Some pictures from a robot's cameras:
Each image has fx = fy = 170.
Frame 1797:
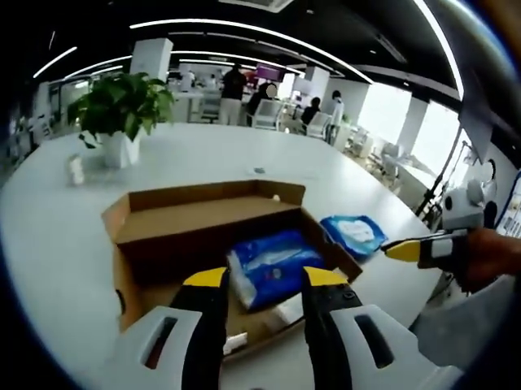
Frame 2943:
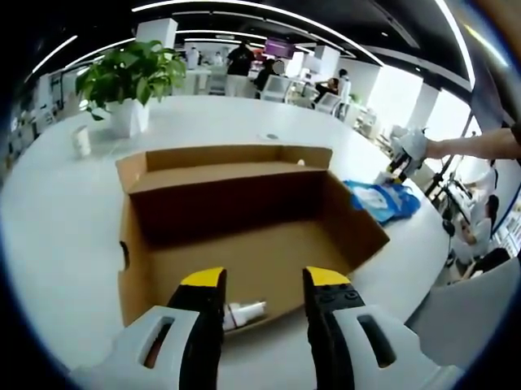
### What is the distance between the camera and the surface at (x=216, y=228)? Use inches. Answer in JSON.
{"estimate_in": 9.6}

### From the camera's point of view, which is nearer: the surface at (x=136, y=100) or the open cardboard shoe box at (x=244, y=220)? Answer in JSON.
{"estimate": "open cardboard shoe box at (x=244, y=220)"}

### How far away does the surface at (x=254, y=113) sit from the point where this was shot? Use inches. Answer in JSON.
{"estimate_in": 27.7}

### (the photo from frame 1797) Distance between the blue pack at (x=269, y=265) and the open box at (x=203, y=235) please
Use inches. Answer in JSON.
{"estimate_in": 3.7}

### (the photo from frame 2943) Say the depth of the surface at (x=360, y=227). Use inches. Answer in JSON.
{"estimate_in": 8.6}

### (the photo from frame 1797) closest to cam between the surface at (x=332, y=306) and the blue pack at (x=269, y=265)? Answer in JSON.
{"estimate": "surface at (x=332, y=306)"}

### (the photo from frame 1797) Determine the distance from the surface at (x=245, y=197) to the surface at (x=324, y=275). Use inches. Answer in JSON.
{"estimate_in": 12.1}

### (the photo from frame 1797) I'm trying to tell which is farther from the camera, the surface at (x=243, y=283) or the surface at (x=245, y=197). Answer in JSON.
{"estimate": "surface at (x=245, y=197)"}

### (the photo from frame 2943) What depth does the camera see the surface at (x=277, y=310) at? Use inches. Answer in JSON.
{"estimate_in": 6.8}

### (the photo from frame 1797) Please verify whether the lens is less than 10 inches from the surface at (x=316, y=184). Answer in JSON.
{"estimate": false}

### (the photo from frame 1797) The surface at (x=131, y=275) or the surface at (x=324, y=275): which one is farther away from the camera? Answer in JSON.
{"estimate": "surface at (x=131, y=275)"}

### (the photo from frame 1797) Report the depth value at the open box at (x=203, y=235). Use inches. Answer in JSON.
{"estimate_in": 8.2}

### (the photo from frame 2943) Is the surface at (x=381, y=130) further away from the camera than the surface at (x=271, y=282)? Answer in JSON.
{"estimate": true}

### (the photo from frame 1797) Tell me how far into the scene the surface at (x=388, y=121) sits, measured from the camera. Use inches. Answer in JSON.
{"estimate_in": 150.3}

